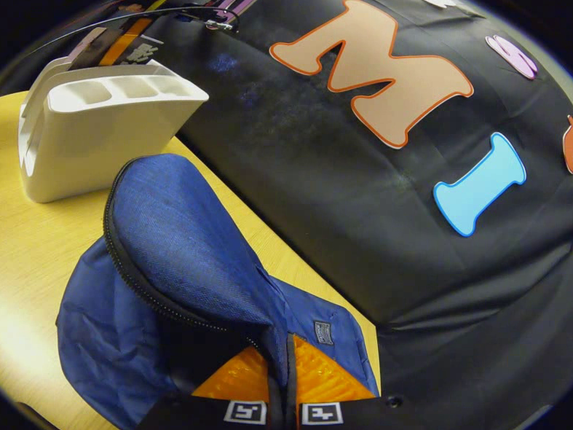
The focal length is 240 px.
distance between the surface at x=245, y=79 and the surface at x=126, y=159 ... 320 millimetres
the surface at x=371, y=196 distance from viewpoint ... 444 millimetres
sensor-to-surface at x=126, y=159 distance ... 240 millimetres
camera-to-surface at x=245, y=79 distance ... 410 millimetres
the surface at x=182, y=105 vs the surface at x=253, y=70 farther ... The surface at x=253, y=70
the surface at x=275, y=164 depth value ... 466 millimetres
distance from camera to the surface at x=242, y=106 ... 436 millimetres
